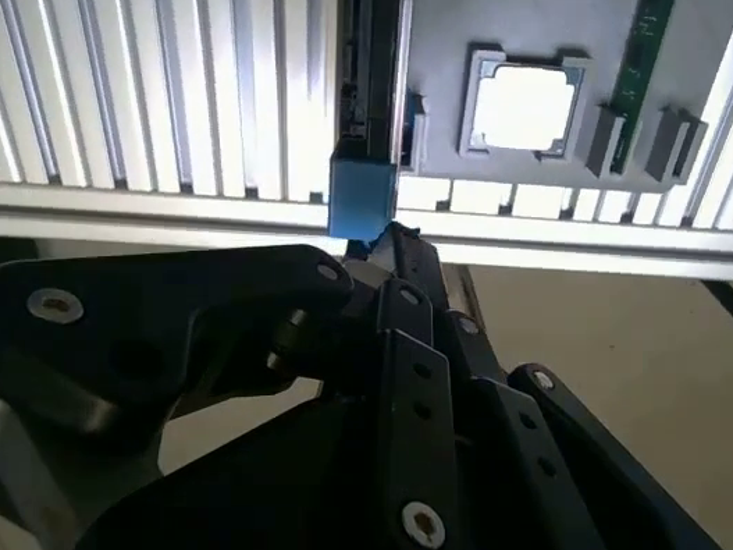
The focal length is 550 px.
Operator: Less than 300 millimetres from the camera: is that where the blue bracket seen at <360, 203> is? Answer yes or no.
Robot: yes
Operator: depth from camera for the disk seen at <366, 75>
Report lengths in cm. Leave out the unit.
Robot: 15.8
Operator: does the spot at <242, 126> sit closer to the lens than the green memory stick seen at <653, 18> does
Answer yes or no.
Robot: no
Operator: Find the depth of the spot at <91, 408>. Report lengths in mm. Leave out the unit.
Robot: 66
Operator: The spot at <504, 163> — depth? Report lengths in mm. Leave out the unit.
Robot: 318
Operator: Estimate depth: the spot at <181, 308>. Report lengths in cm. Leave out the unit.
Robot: 8.6
